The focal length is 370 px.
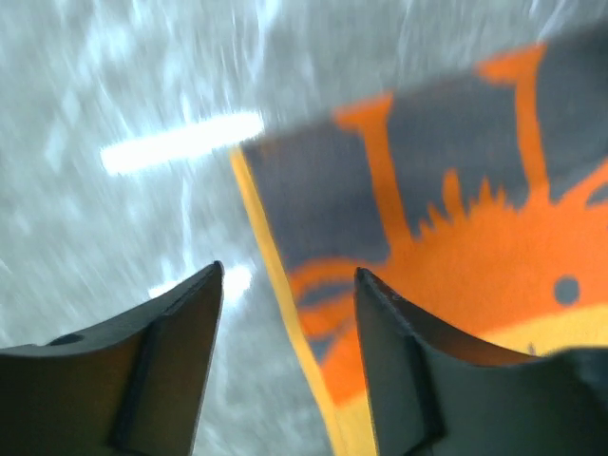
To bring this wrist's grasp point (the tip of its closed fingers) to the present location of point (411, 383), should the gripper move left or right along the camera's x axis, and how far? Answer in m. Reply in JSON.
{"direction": "right", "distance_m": 0.027}

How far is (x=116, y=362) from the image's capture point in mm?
67

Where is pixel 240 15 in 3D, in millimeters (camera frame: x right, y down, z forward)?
(-33, -115, 197)

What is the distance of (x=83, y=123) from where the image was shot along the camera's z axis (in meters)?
0.21

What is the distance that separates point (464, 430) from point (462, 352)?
1.6cm

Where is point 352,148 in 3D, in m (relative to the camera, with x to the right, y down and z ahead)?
(0.029, -0.047, 0.215)

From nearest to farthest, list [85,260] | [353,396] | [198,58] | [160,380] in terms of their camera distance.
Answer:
[160,380]
[198,58]
[85,260]
[353,396]

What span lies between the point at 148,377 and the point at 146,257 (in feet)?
0.52

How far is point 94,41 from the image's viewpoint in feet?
0.65

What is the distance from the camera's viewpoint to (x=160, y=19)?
19.6 cm

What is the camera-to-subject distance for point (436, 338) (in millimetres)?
79

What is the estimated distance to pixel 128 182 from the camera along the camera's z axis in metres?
0.21

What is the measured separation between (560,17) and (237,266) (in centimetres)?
23.0

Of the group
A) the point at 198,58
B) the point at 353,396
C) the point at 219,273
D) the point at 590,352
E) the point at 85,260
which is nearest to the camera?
the point at 590,352

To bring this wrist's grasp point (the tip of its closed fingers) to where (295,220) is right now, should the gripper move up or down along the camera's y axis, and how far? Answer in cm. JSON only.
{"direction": "up", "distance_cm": 2.3}

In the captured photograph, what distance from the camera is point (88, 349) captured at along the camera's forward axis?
6.6 centimetres

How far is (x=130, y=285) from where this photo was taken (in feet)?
0.75

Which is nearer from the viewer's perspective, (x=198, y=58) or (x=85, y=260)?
(x=198, y=58)

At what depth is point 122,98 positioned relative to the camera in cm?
20.5

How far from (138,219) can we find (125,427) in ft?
0.55

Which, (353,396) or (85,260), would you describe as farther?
(353,396)

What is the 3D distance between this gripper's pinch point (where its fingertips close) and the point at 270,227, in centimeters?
7.9

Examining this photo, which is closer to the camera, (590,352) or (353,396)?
(590,352)

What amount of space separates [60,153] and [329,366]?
0.677ft

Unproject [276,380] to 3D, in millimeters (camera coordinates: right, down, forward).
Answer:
(-17, 101, 248)

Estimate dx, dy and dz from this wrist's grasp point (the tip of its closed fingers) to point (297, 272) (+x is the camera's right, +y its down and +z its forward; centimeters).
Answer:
(0.3, 0.8, 8.0)

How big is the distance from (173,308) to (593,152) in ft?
0.80
